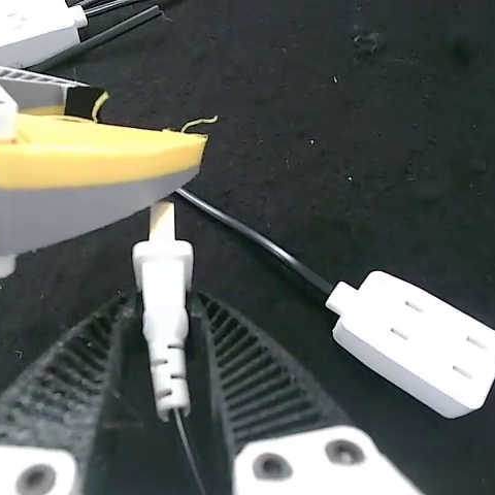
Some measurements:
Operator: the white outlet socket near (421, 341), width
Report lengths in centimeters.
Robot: 3.3 centimeters
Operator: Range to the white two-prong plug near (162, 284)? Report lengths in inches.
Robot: 4.6 inches
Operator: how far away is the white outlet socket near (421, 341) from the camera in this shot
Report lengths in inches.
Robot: 6.0 inches
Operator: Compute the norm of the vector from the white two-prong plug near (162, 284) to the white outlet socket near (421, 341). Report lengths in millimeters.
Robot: 91 millimeters
